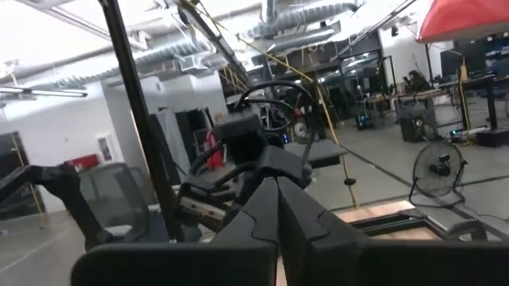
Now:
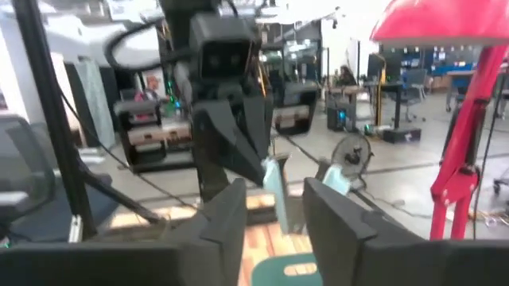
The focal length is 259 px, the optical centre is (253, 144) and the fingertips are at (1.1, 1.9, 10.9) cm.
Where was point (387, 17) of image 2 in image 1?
[433, 15]
